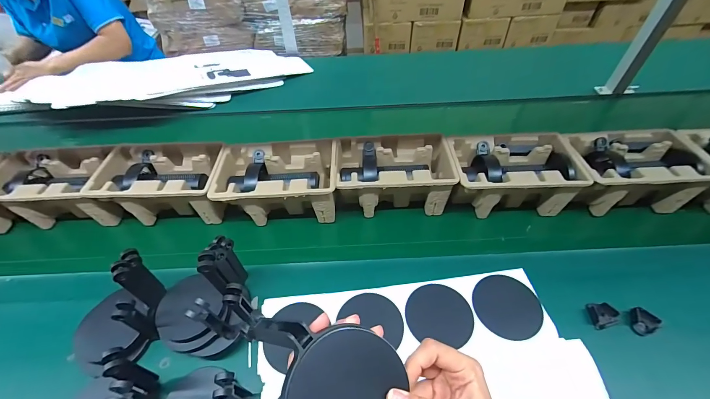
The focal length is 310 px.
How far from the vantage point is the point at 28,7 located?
1.05 meters

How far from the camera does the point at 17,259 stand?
667mm

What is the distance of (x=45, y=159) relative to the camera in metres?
0.62

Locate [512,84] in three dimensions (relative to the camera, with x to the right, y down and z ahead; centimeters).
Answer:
(64.1, -47.1, 125.0)

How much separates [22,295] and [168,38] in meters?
1.73

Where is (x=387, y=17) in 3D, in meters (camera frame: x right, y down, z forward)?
(0.174, -0.977, 1.645)

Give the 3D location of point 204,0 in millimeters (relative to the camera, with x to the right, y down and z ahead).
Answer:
(-812, -1072, 1653)

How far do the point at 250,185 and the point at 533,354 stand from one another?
1.724 ft

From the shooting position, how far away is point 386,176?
548mm

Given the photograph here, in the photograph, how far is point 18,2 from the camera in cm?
104.3

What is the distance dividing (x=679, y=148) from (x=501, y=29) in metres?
1.40

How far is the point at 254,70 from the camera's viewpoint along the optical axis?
1.01 m

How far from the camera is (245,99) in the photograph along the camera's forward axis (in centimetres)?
98.7

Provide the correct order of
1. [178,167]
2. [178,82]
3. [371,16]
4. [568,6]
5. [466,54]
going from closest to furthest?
[178,167], [178,82], [466,54], [371,16], [568,6]

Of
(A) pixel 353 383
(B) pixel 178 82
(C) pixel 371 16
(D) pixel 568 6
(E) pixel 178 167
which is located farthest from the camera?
(D) pixel 568 6

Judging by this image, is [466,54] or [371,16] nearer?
[466,54]

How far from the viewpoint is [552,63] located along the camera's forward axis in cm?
108.2

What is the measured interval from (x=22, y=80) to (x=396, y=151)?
3.926ft

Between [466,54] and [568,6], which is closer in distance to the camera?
[466,54]

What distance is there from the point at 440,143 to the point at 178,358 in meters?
0.59

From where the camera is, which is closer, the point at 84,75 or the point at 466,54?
the point at 84,75

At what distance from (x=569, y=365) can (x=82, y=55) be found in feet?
5.16

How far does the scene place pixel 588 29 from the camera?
198.9cm
